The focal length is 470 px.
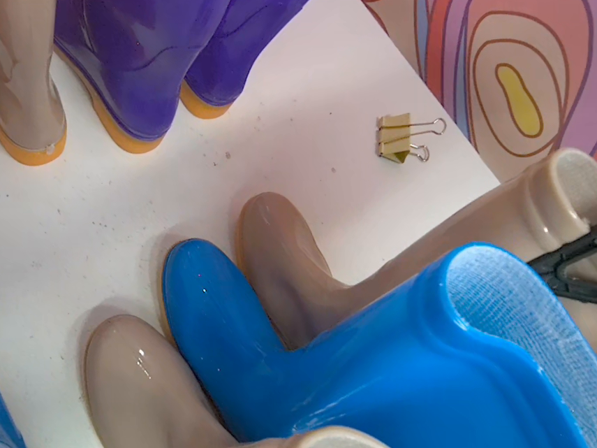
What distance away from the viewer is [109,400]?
32.4cm

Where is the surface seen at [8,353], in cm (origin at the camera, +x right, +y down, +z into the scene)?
(-23.2, 9.8, 32.8)

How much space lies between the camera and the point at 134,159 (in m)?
0.450

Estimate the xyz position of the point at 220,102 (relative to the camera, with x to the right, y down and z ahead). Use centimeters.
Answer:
(-8.3, -11.7, 48.9)

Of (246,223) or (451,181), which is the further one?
(451,181)

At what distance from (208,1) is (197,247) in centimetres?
18.4

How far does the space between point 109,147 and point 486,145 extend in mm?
522

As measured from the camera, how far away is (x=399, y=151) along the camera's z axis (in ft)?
1.983

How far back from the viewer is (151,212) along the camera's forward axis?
438mm

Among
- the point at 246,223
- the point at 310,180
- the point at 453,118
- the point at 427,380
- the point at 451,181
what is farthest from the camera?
the point at 453,118

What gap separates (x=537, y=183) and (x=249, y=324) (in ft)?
0.700

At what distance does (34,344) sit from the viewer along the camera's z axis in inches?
13.42

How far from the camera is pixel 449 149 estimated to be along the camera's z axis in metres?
0.664

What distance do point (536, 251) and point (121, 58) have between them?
1.027 feet

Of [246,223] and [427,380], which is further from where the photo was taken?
[246,223]

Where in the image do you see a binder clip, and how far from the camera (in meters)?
[403,137], 0.615 meters

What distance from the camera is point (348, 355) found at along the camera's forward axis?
0.236 metres

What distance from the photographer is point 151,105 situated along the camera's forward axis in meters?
0.401
